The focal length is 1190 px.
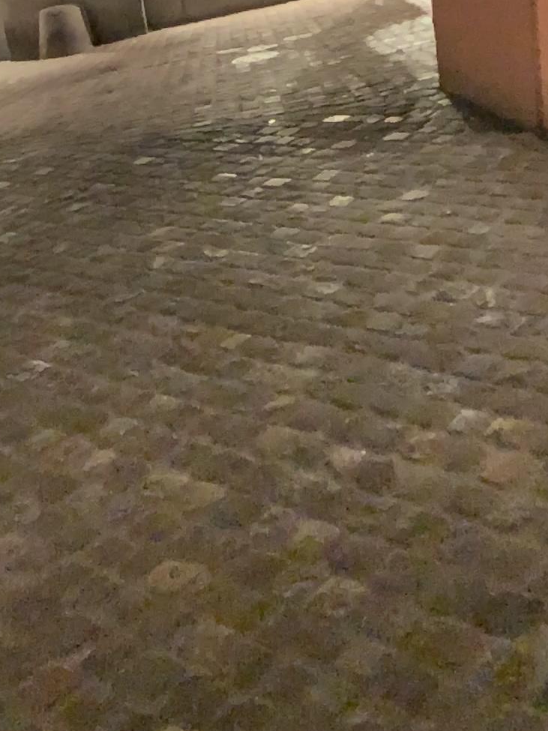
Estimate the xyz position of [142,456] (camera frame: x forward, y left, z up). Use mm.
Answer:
(2694, 292, -198)

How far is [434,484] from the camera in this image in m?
2.35

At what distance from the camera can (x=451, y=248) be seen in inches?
132

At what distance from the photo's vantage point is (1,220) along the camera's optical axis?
4.45 meters

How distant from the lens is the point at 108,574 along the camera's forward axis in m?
2.32

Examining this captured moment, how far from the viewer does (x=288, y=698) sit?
1.92 metres

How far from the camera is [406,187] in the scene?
3.92 meters

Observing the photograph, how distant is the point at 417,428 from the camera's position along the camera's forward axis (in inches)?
100

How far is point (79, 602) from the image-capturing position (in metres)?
2.26

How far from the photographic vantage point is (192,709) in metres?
1.95

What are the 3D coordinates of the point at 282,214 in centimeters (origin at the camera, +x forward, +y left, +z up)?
(390, -3, 49)

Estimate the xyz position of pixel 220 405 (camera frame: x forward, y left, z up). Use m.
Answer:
(2.82, 0.12, -0.09)
